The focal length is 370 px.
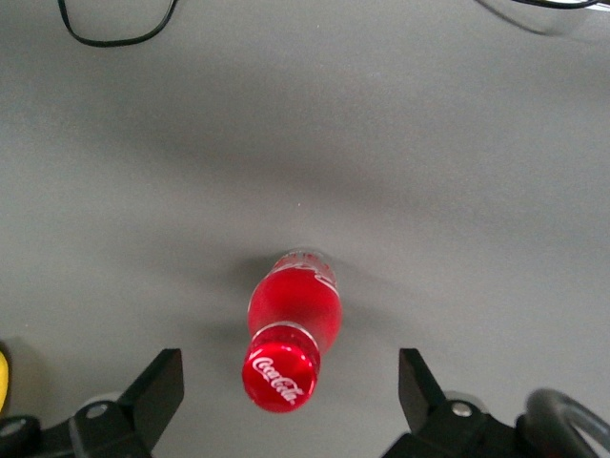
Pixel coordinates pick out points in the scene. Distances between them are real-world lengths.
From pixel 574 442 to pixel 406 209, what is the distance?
0.230 m

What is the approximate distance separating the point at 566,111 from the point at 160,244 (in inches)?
13.86

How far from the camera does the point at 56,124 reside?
11.92 inches

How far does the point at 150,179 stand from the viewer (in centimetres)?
30.4

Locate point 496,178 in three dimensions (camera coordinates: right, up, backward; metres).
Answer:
(0.153, 0.041, -0.300)

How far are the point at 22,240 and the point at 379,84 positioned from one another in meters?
0.327

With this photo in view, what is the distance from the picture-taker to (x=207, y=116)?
0.301 m

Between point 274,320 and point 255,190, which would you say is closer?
point 274,320

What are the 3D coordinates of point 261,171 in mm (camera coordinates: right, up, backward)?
(-39, 48, -303)

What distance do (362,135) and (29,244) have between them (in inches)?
11.63

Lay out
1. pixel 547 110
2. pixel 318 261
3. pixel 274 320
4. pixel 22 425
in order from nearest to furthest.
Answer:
pixel 22 425 → pixel 274 320 → pixel 318 261 → pixel 547 110

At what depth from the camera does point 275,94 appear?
0.299 meters

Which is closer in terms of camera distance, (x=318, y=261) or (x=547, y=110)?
(x=318, y=261)

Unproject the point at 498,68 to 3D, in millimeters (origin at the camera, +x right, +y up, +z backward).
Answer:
(153, 131, -295)

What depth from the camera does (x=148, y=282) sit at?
1.014 feet

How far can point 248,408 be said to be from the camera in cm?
31.4

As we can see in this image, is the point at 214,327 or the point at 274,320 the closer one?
the point at 274,320

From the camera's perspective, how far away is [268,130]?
301 mm

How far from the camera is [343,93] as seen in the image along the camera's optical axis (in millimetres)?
298

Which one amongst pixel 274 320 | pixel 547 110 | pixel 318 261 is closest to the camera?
pixel 274 320

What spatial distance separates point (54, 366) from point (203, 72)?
0.281 meters

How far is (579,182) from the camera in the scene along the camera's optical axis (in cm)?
29.9

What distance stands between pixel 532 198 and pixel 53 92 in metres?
0.406
